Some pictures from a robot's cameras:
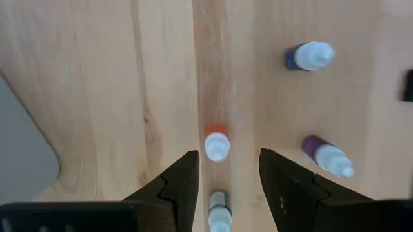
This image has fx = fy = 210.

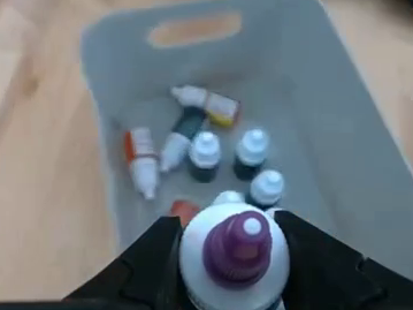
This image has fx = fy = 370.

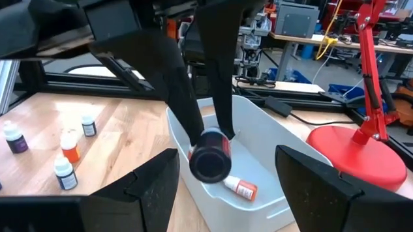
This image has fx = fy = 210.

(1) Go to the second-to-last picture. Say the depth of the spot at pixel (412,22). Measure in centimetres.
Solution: approx. 31.7 cm
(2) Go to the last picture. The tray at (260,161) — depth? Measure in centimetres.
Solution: approx. 33.2 cm
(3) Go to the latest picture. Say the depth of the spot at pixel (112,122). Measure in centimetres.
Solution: approx. 39.2 cm
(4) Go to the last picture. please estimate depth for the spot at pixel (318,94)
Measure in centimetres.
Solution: approx. 54.7 cm
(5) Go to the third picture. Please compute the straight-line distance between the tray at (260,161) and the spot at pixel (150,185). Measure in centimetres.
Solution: approx. 29.1 cm
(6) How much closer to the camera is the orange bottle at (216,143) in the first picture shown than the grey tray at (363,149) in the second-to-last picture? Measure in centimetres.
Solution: 4.7 cm
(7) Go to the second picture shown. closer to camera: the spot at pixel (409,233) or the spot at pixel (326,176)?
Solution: the spot at pixel (409,233)
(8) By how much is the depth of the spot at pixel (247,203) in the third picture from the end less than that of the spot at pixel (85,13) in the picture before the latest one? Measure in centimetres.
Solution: 11.3 cm
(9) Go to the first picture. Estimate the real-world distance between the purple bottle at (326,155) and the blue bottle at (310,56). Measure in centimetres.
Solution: approx. 7.0 cm
